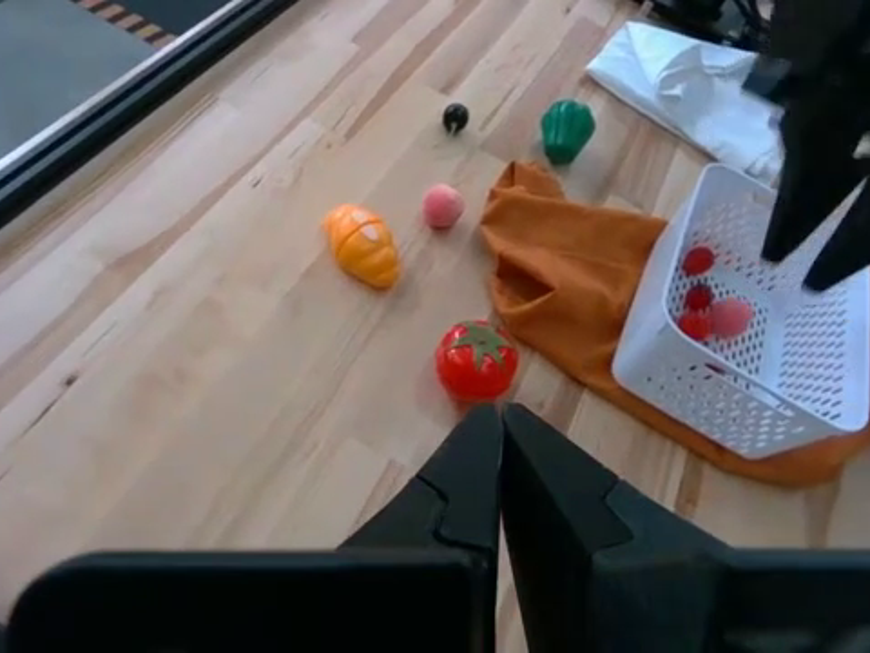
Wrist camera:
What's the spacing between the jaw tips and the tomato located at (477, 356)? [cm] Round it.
26
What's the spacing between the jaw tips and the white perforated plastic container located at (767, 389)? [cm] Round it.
30
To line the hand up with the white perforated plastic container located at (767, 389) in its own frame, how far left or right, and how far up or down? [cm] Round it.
right: 18; down: 10
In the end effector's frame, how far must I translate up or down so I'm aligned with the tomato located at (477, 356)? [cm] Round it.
down: 9
